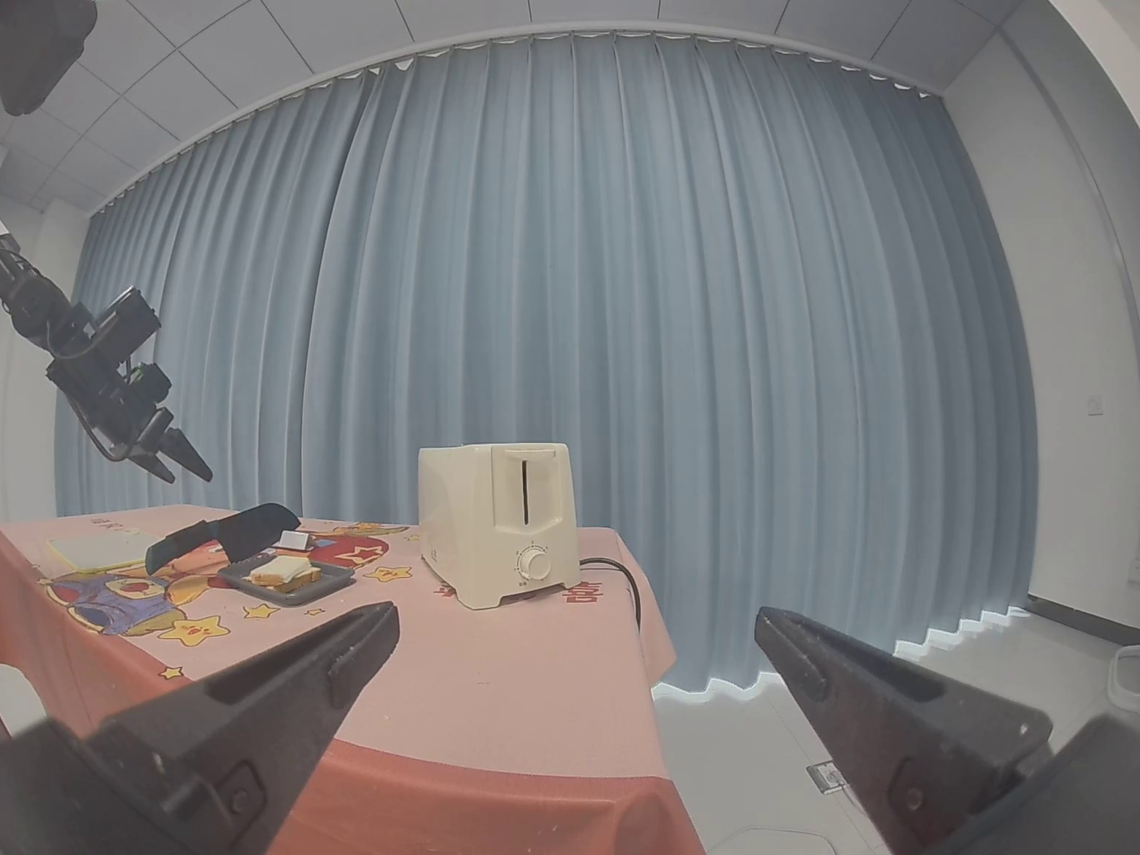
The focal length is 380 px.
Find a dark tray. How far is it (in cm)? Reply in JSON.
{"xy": [332, 575], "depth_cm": 40.0}
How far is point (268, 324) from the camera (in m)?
1.287
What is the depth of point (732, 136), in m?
1.291
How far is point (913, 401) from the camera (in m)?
1.192
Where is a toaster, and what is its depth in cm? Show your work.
Pixel: (494, 504)
Edges: (492, 444), (503, 596)
Size in pixels = √((503 - 492)² + (596 - 444)²) = 152 px
True size ≈ 15.1 cm
Distance from the camera = focal length × true size / size in pixels = 380 × 15.1 / 152 = 37.8 cm
